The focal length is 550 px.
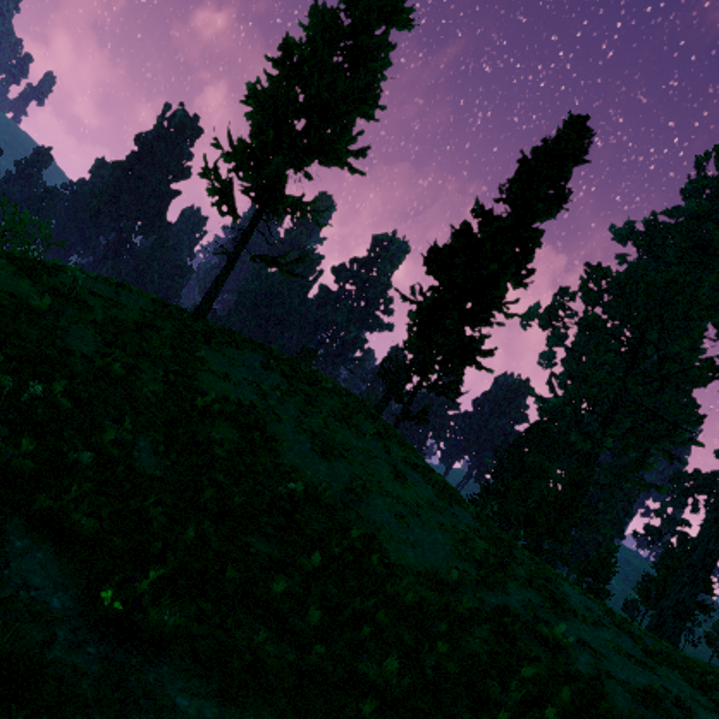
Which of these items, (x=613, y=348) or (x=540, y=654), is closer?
(x=540, y=654)

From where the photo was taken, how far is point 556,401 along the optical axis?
54.5 meters

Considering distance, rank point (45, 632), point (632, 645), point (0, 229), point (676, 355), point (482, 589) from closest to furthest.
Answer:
point (45, 632) < point (482, 589) < point (632, 645) < point (0, 229) < point (676, 355)

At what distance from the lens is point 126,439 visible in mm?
10098

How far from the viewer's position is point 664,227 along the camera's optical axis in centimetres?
6873

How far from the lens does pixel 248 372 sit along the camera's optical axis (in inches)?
651

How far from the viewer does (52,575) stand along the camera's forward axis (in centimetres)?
406

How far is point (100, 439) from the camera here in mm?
9187

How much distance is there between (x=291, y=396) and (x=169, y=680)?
44.1 feet

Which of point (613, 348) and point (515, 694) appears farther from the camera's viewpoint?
point (613, 348)

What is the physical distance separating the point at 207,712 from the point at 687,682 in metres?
14.5

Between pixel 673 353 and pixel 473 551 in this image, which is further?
pixel 673 353

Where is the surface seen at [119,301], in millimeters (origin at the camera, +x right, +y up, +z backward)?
(-7039, 1637, -15638)

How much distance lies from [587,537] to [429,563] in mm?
75108

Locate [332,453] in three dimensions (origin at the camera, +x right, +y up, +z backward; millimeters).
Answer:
(-805, -2738, -15555)

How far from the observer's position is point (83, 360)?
12089mm

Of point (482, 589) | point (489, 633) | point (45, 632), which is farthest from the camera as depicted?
point (482, 589)

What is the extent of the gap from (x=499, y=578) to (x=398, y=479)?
408 centimetres

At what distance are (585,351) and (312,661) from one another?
74.7 m

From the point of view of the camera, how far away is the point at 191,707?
3367 mm

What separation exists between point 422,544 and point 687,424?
6862cm

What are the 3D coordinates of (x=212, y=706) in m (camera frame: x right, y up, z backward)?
(-1.02, -2.43, -3.54)

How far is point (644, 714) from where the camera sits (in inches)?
410
